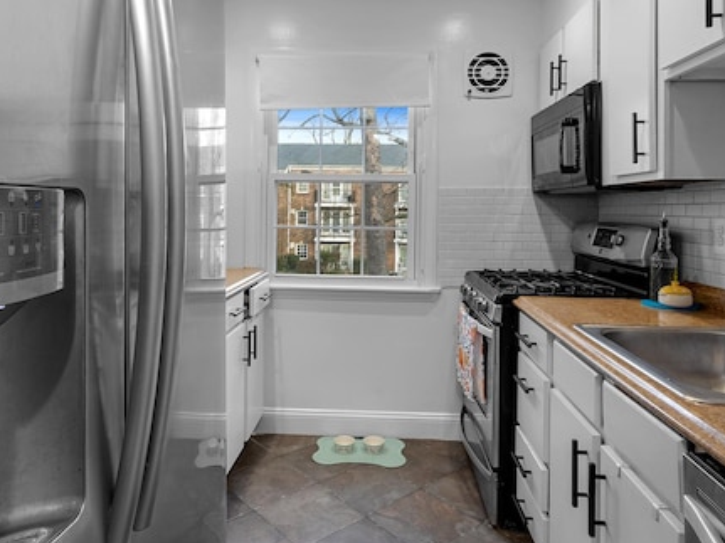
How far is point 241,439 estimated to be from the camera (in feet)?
9.00

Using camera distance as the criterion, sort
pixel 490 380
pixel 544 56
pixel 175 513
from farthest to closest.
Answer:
pixel 544 56, pixel 490 380, pixel 175 513

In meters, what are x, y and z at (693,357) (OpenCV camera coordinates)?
(0.98, 0.25, 1.71)

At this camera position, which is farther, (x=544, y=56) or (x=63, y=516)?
(x=544, y=56)

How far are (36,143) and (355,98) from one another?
9.16ft

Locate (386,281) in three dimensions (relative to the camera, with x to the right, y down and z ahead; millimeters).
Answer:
(138, 58, 3371)

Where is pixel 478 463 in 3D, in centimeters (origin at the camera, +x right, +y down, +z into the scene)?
(52, 85, 258)

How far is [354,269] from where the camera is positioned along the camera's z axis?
3.39m

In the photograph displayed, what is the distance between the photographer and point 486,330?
2.42 meters

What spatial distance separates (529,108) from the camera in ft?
10.5

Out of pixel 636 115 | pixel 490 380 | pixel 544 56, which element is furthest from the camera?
pixel 544 56

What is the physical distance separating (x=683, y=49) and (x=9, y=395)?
186 cm

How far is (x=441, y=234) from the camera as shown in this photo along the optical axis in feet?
10.7

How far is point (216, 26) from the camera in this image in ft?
3.53

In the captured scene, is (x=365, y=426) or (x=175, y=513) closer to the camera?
(x=175, y=513)

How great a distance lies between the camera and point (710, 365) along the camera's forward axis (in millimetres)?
1688

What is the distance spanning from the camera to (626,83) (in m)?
2.08

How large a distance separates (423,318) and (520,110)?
4.22 feet

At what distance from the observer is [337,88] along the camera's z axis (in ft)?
10.5

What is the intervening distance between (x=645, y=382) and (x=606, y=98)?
4.78 ft

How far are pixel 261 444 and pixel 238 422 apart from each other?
22.1 inches

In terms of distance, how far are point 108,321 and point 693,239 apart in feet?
7.45

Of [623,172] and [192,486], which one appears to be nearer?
[192,486]
